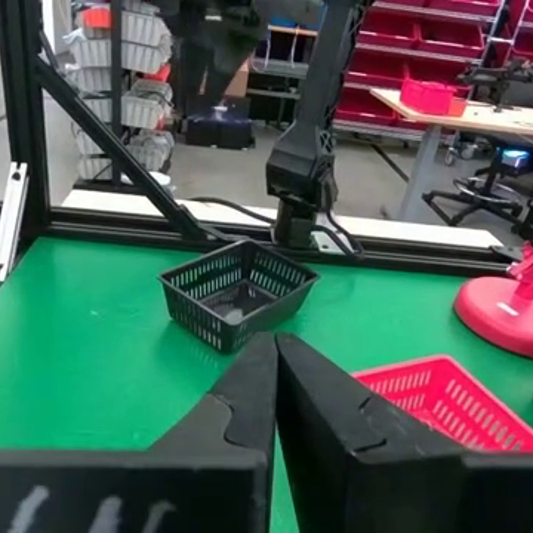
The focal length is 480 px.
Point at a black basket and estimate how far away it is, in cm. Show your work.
Pixel: (239, 289)
Edges: (177, 320), (304, 266)
Span in pixels = sqrt((304 - 177)^2 + (320 - 266)^2) = 138 px
Actual span: about 15.8 cm
Depth = focal length * actual span / span in pixels = 480 * 15.8 / 138 = 55.0 cm
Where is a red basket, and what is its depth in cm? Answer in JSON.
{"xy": [428, 385], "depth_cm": 42.4}
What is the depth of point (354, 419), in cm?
6.5
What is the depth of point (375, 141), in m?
4.22
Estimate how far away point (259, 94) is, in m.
3.68
